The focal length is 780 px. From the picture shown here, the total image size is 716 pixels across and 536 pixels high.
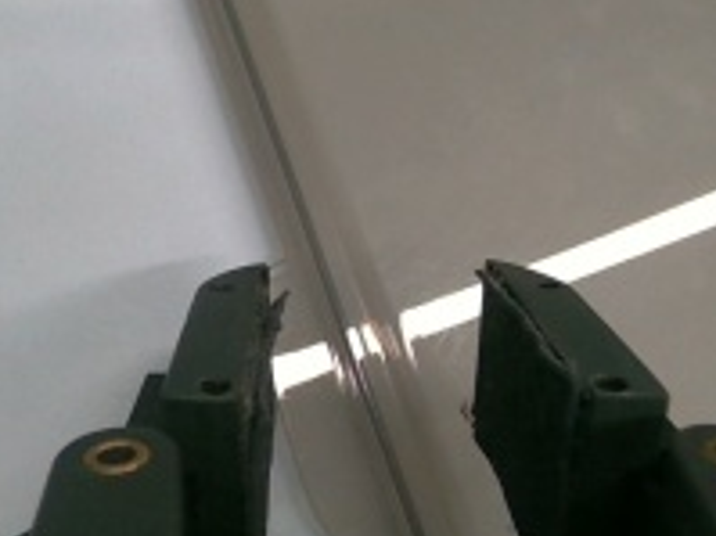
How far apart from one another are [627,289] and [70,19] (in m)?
0.104

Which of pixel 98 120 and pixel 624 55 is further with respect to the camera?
pixel 624 55

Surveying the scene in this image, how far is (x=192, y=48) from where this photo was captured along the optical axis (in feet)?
0.408

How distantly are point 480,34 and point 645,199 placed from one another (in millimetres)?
45

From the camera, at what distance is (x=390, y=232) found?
0.118m

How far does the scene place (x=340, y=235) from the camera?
113mm

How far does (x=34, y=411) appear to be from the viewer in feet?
0.328

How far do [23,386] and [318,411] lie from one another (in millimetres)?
40

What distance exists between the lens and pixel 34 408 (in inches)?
3.94

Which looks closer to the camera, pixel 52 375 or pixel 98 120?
pixel 52 375

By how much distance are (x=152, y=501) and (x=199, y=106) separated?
0.075 m

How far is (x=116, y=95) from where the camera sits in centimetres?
12.6

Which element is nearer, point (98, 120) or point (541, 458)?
point (541, 458)

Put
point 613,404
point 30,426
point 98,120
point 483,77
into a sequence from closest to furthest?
1. point 613,404
2. point 30,426
3. point 98,120
4. point 483,77

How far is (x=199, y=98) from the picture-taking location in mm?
119

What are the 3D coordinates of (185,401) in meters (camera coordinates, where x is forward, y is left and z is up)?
(0.066, 0.015, -0.012)

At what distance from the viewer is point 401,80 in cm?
13.9

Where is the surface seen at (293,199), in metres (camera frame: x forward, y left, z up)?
(0.114, 0.010, 0.010)

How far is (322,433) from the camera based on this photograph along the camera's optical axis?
96mm

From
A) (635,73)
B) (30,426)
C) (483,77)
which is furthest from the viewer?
(635,73)

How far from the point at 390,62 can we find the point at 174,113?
0.143 ft

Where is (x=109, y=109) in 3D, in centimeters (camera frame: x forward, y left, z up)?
(12.4, 4.0, 2.6)

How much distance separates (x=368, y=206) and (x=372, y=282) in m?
0.014
